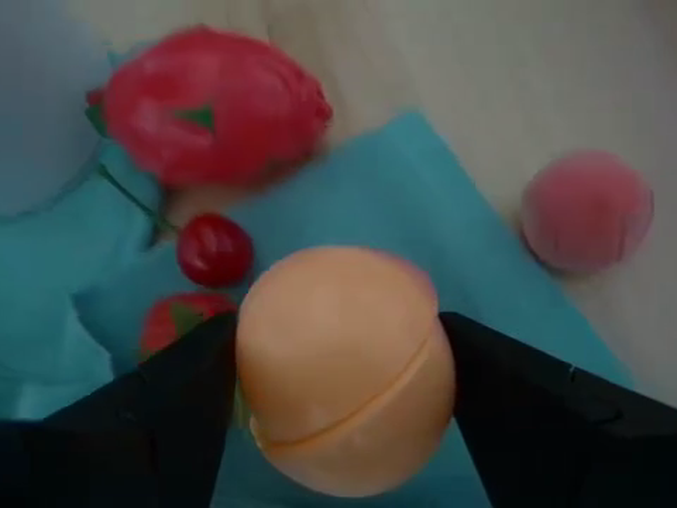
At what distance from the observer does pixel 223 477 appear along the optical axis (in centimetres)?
12.9

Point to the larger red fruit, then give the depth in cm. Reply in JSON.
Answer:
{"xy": [212, 105], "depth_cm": 12.4}

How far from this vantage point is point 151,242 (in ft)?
0.515

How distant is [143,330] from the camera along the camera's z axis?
13.0cm

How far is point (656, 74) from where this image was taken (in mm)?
161

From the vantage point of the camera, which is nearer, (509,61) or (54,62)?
(54,62)

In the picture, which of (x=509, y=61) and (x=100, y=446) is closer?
(x=100, y=446)

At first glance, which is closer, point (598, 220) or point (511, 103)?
point (598, 220)

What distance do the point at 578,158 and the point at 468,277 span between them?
44 mm

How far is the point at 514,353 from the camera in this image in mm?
83

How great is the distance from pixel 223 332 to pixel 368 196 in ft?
0.268

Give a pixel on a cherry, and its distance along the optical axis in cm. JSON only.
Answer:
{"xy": [215, 250], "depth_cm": 13.6}

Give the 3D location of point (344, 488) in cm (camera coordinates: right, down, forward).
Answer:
(0.1, 4.6, 8.9)

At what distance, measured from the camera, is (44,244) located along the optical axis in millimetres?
160

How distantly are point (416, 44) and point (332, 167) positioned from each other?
6.1 centimetres

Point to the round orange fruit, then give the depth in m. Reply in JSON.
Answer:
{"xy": [344, 370], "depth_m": 0.084}

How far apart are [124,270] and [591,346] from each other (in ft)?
0.483

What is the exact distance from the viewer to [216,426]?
0.085m

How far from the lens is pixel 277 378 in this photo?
8.5 centimetres

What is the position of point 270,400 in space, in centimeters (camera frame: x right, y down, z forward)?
(-1.3, 2.8, 8.6)
